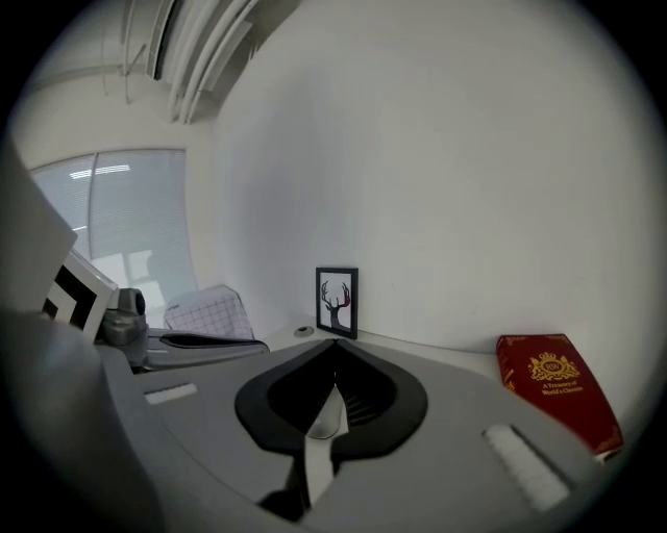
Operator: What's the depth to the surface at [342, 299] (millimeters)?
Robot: Its depth is about 461 millimeters.
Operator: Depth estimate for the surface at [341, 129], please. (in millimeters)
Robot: I'd estimate 374 millimeters.
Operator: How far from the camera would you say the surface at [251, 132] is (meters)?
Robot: I'd estimate 0.674 meters.
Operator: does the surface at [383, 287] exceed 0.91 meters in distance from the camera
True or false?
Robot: false
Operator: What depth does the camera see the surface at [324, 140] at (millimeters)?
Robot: The depth is 415 millimeters.
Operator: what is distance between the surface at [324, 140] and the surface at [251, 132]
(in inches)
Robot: It comes to 24.4 inches.
